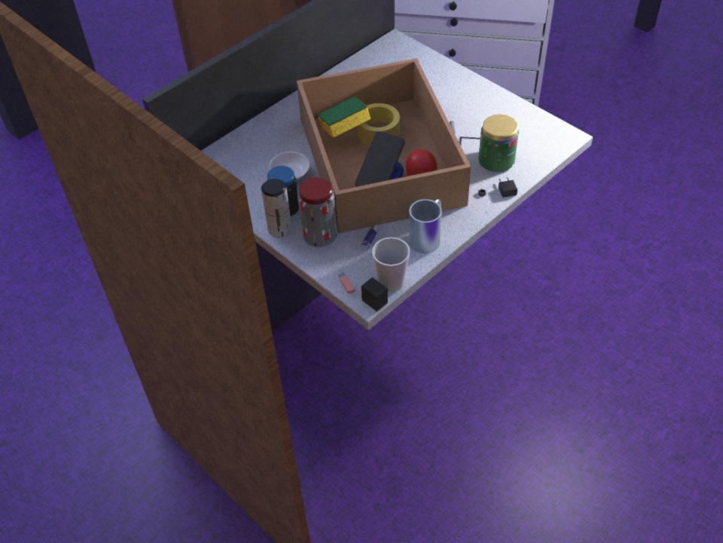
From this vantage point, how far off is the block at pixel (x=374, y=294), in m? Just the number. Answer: 1.78
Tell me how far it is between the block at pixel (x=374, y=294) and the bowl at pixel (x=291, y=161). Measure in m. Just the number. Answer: 0.48
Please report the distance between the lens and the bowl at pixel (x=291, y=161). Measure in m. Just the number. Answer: 2.10
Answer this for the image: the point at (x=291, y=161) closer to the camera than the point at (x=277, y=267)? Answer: yes
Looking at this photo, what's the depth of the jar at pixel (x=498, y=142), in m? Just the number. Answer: 1.99
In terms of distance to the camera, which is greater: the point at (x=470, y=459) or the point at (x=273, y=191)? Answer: point at (x=470, y=459)
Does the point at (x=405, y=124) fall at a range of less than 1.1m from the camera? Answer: no
